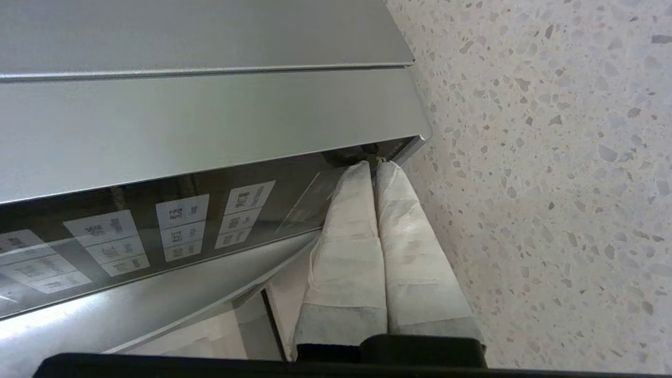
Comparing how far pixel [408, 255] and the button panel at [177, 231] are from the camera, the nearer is pixel [408, 255].
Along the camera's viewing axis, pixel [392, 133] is 12.1 centimetres out.
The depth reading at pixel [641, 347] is 11.7 centimetres.
